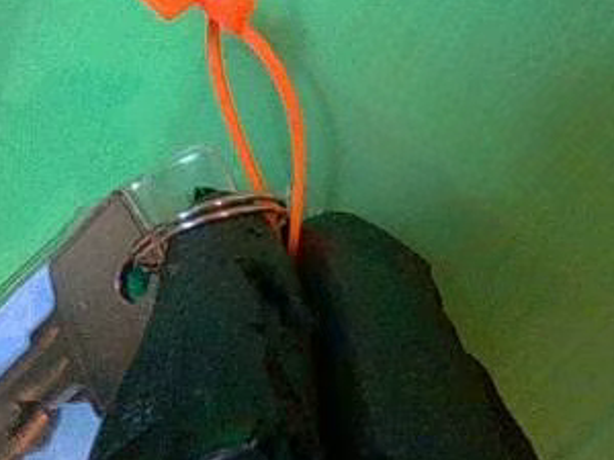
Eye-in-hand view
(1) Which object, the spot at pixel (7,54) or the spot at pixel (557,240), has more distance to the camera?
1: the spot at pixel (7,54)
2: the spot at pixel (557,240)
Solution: 1
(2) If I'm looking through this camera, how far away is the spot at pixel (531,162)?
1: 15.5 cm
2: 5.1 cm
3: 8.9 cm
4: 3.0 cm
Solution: 3
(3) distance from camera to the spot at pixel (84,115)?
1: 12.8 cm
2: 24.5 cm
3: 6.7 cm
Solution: 1
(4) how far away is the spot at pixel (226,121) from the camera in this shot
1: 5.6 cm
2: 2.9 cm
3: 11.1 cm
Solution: 3
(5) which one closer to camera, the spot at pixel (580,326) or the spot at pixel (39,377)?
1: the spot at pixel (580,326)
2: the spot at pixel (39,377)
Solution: 1
